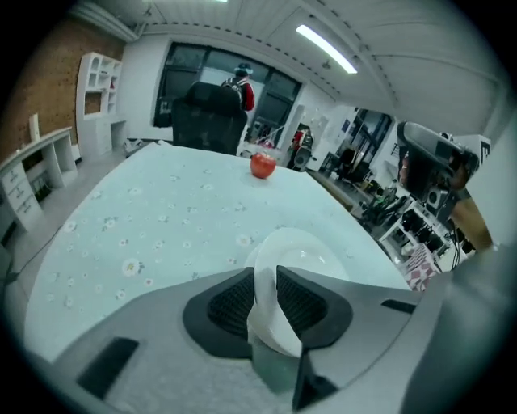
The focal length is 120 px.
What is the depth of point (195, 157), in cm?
34.8
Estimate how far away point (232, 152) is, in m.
0.84
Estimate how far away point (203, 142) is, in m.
0.71
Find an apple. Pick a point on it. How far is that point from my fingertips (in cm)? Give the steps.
Where the fingertips would meet: at (271, 263), depth ≈ 11.0 cm
Apple: at (262, 165), depth ≈ 35.1 cm
Ahead = object depth - fingertip depth = 35.1 - 11.0 = 24.1 cm
Right of the fingertips ≈ -1.1 cm
Down from the fingertips ≈ -17.8 cm
Distance = √(ahead² + right² + down²) = √(24.1² + (-1.1)² + (-17.8)²) = 30.0 cm
